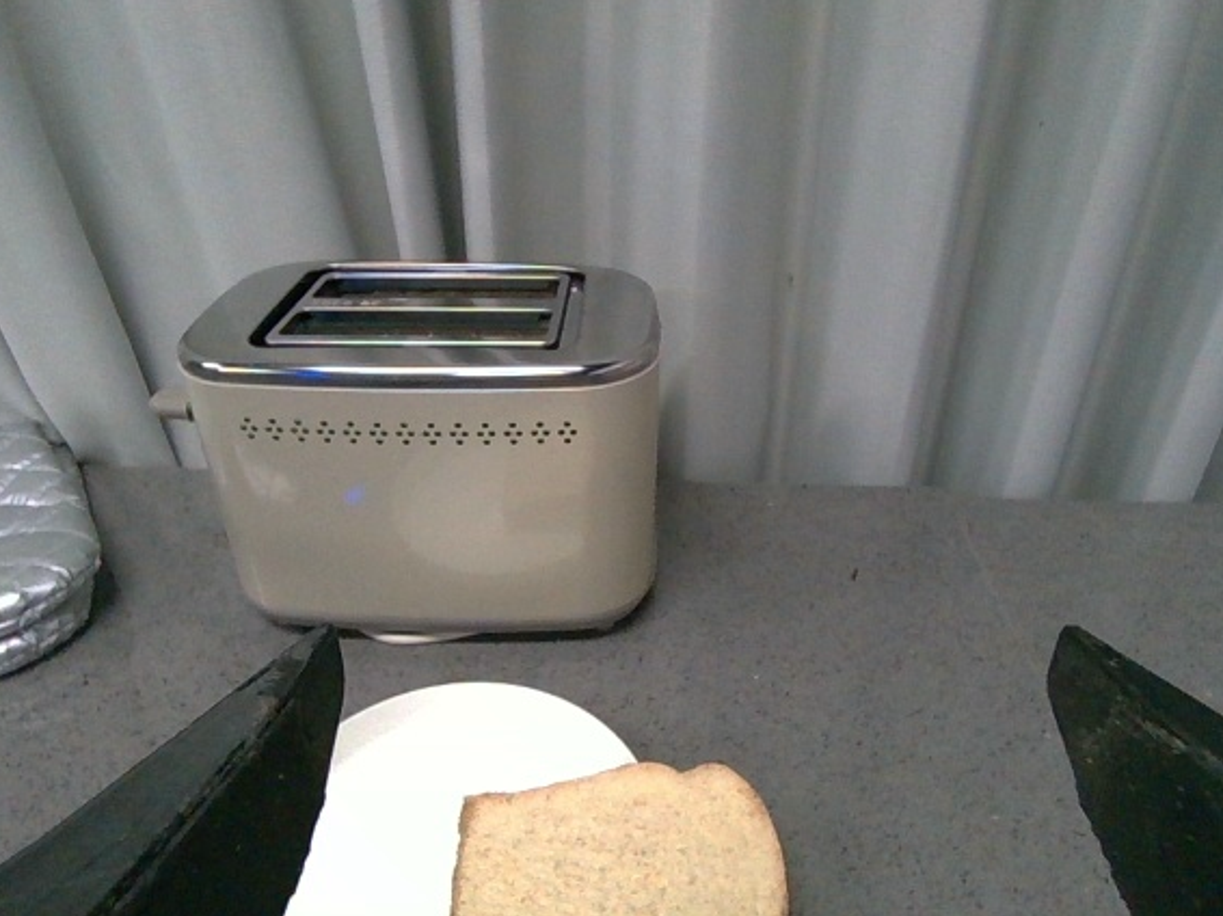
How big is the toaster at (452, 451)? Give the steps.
Actual span ~ 23.9 cm
Edges: (203, 448), (655, 455)
Span in pixels = sqrt((655 - 203)**2 + (455 - 448)**2) = 452 px
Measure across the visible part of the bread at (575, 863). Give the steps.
Actual span ~ 13.7 cm
Edges: (459, 863), (783, 863)
Span in pixels = 783 - 459 = 324 px
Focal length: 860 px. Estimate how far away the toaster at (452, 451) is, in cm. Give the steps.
Distance = focal length * actual span / span in pixels = 860 * 23.9 / 452 = 45.5 cm
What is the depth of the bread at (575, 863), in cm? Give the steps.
Distance = focal length * actual span / span in pixels = 860 * 13.7 / 324 = 36.4 cm
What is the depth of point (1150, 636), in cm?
51.2
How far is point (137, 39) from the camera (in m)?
0.53
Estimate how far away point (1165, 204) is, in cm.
56.3
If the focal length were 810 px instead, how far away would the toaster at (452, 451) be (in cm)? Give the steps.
Distance = focal length * actual span / span in pixels = 810 * 23.9 / 452 = 42.8 cm
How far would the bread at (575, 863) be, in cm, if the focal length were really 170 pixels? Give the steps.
Distance = focal length * actual span / span in pixels = 170 * 13.7 / 324 = 7.2 cm
